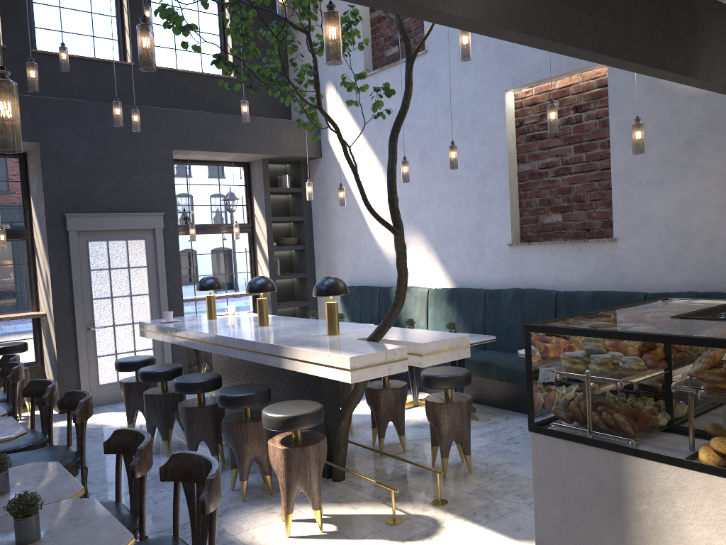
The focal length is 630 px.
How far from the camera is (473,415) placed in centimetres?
584

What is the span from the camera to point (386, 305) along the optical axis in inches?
315

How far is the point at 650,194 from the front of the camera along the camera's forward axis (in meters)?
5.41

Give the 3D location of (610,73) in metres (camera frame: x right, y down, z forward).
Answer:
(2.21, -1.83, 5.61)

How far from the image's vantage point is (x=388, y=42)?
26.5ft

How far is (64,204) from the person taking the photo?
23.0 ft

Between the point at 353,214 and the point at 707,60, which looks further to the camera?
the point at 353,214

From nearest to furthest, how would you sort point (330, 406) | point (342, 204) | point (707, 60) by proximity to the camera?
point (707, 60), point (330, 406), point (342, 204)

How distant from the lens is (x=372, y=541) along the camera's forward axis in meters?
3.56

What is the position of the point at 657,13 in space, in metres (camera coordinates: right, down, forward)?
(1.54, -1.38, 3.29)

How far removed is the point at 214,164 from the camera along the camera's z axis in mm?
8941

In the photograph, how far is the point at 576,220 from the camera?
20.2ft

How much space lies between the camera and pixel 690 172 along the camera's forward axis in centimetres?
514

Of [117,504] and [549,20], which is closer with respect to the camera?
[549,20]

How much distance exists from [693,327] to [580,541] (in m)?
0.95

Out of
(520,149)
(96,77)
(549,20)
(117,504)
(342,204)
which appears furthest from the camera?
(96,77)

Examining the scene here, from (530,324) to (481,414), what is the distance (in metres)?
3.61

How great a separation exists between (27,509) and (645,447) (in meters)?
2.13

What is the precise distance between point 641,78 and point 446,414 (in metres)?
3.37

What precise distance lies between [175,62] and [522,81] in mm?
4996

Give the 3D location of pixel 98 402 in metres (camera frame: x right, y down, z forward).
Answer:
(-3.05, 1.42, 7.26)

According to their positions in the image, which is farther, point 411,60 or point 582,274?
point 582,274

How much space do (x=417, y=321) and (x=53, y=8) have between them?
19.5ft
